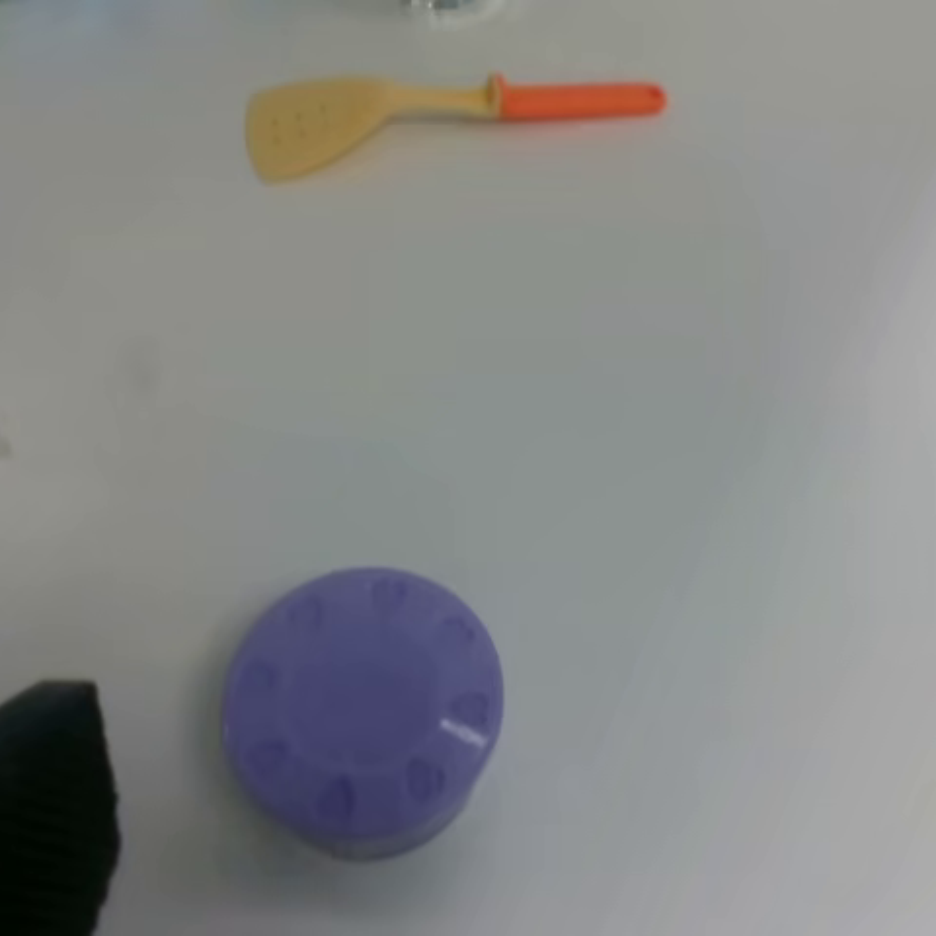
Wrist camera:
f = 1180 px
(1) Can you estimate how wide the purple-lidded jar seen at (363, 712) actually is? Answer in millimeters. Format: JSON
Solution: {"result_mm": 75}
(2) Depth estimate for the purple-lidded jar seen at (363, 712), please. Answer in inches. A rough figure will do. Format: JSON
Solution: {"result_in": 13}
